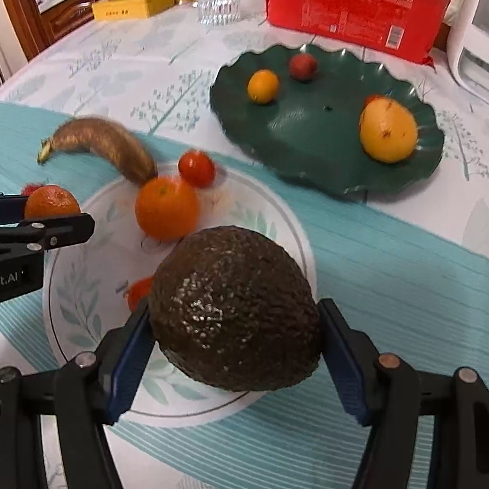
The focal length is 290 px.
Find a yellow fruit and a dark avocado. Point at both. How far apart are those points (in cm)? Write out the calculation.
Yellow fruit: pixel (387, 124), depth ≈ 20.0 cm
Dark avocado: pixel (231, 306), depth ≈ 8.9 cm
Difference across the image ≈ 16.1 cm
Depth difference = 20.0 - 8.9 = 11.1 cm
Distance = √(difference across the image² + depth difference²) = √(16.1² + 11.1²) = 19.6 cm
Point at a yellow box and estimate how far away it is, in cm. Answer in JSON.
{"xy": [141, 1], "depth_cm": 44.4}
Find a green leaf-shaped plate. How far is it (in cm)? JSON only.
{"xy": [305, 137], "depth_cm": 25.2}
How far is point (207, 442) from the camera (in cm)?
13.8
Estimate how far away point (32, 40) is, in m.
0.847
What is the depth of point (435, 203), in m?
0.219
